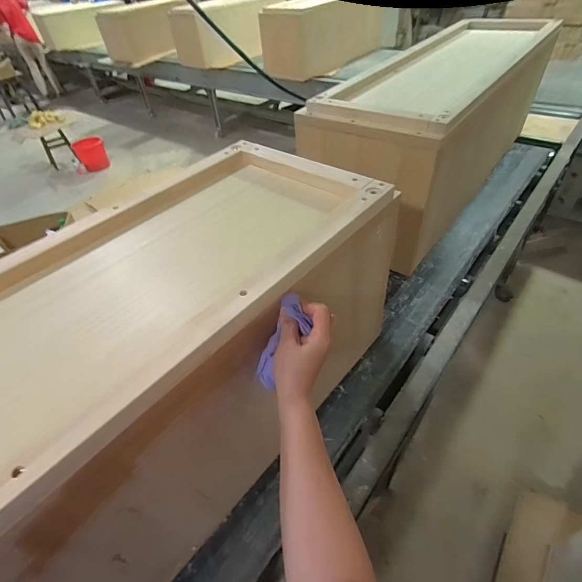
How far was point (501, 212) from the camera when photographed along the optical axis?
116.0 centimetres

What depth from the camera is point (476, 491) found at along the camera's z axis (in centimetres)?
115.4

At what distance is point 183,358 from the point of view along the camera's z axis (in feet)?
1.125

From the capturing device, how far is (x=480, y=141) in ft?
3.253

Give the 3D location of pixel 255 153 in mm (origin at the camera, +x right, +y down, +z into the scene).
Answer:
(-72, -280, 680)

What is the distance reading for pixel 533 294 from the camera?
1.749 meters

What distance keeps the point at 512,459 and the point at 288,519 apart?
1.288 metres

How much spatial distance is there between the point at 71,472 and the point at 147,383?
3.64 inches

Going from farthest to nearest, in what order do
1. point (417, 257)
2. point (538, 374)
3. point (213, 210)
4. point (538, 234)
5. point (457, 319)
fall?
point (538, 234) > point (538, 374) > point (417, 257) > point (457, 319) > point (213, 210)

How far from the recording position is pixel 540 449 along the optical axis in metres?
1.221

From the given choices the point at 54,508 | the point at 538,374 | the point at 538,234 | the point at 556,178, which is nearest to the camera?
the point at 54,508

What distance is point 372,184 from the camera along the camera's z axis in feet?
1.778

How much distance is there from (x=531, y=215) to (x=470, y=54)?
0.564 meters

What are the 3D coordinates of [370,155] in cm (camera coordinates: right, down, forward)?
(19.9, -33.9, 83.9)

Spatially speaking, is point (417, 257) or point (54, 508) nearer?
point (54, 508)

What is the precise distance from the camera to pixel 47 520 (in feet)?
0.968

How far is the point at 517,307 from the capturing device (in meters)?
1.766

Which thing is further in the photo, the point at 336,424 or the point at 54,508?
the point at 336,424

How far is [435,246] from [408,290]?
8.65 inches

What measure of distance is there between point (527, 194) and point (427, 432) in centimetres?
101.1

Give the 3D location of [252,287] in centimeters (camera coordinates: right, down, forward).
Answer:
(-4.7, -0.4, 40.5)

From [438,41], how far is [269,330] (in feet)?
4.469

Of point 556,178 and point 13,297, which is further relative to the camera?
point 556,178
